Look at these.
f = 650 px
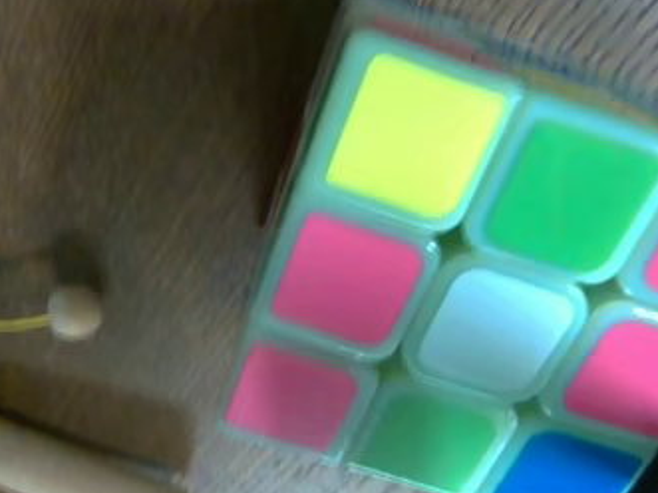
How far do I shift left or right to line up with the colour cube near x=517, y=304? Should be 2.9 cm to the right.
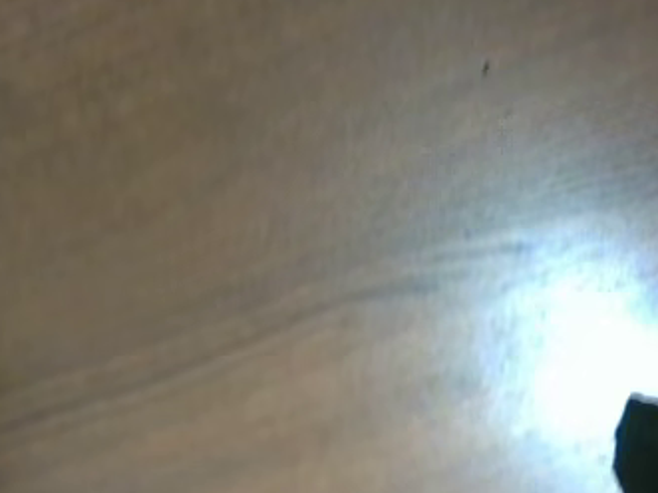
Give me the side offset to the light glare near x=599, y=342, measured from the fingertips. 16.5 cm to the right or so.
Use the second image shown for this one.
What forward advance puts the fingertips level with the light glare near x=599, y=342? About 19.9 cm, forward only.
